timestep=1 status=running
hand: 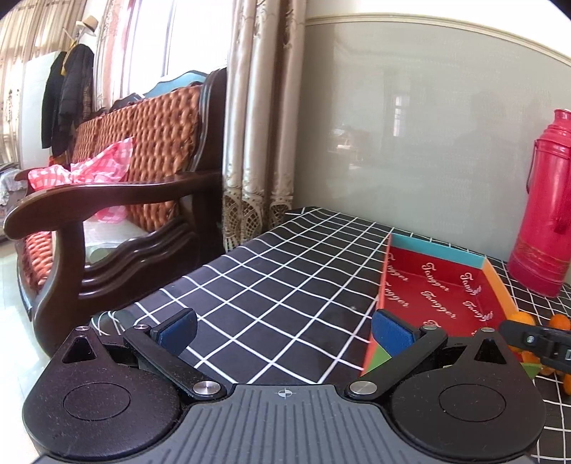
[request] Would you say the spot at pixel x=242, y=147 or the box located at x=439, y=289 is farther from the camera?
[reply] the spot at pixel x=242, y=147
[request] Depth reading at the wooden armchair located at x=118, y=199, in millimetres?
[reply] approximately 472 millimetres
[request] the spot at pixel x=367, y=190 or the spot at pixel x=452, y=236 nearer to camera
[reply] the spot at pixel x=452, y=236
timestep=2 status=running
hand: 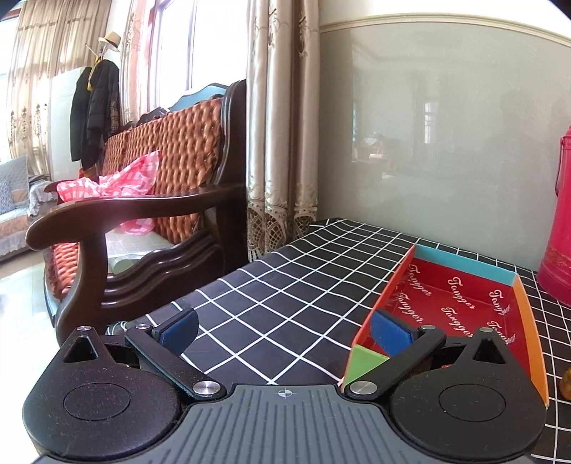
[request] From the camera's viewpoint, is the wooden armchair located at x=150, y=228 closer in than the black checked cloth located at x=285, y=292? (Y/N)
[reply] N
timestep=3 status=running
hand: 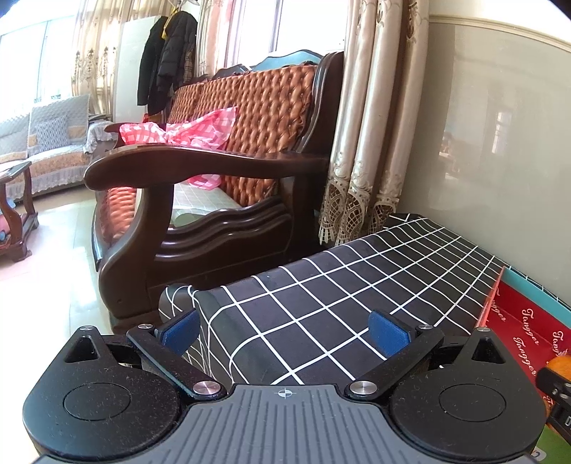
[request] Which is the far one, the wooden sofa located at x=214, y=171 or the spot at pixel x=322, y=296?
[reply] the wooden sofa located at x=214, y=171
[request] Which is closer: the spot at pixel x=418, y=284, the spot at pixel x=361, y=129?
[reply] the spot at pixel x=418, y=284
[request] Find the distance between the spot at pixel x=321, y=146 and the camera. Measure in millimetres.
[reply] approximately 684 millimetres
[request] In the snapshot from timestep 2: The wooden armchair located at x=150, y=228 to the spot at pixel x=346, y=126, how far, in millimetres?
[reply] approximately 746 millimetres
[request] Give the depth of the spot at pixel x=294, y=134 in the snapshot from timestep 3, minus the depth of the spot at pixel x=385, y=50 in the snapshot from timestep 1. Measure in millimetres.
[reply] 202 millimetres
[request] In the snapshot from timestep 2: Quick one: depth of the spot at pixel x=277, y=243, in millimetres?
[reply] approximately 660 millimetres
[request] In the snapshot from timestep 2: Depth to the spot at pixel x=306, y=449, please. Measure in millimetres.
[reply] approximately 41 millimetres
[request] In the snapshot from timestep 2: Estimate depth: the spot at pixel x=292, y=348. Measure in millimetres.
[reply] approximately 249 millimetres
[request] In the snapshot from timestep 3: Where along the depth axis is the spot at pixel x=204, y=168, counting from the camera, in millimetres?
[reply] approximately 490 millimetres
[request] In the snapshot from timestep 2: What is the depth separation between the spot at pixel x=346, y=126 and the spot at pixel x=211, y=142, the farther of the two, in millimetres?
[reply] approximately 105 millimetres
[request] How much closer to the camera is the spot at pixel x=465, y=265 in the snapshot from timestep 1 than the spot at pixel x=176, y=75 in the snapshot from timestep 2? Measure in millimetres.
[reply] 876 millimetres
